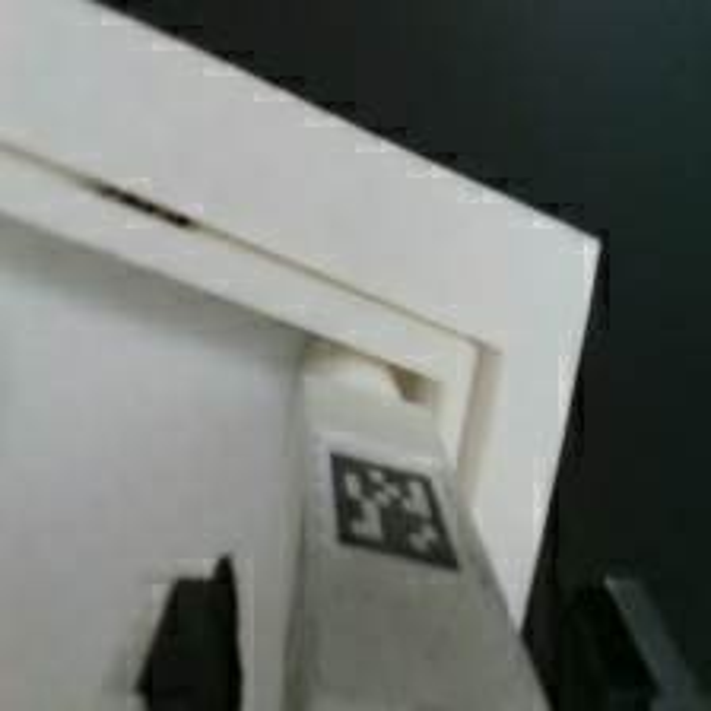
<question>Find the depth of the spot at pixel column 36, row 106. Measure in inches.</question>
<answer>4.2 in</answer>
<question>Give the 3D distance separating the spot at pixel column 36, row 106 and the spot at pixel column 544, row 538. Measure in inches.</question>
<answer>6.2 in</answer>
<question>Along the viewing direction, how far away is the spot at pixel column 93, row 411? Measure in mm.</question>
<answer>142 mm</answer>
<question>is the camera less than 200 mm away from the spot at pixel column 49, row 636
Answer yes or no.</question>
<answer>yes</answer>
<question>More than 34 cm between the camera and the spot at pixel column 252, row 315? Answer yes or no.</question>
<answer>no</answer>
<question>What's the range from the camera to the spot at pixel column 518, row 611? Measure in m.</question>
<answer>0.135 m</answer>
